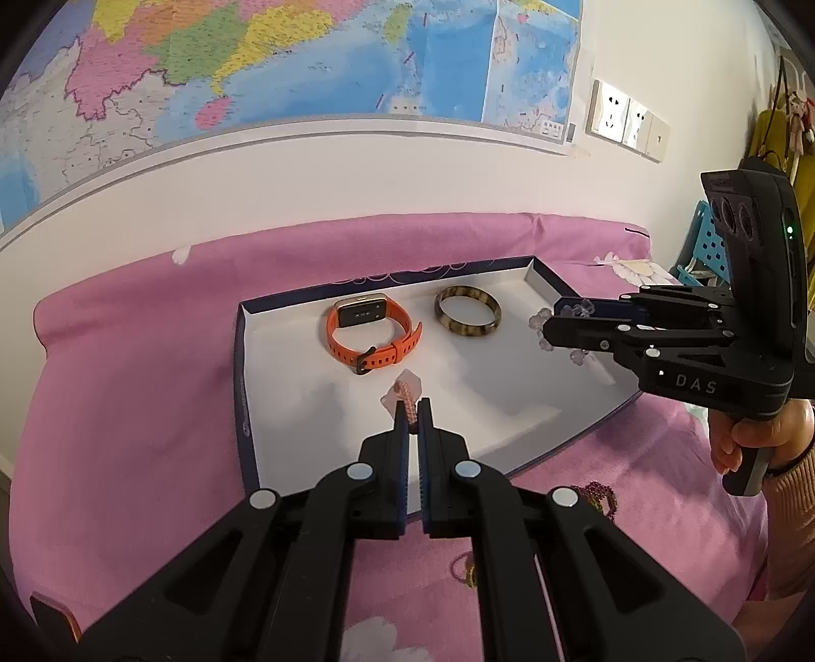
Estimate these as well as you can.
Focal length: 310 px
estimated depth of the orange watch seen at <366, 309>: 0.250 metres.
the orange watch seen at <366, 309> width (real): 0.068 metres.
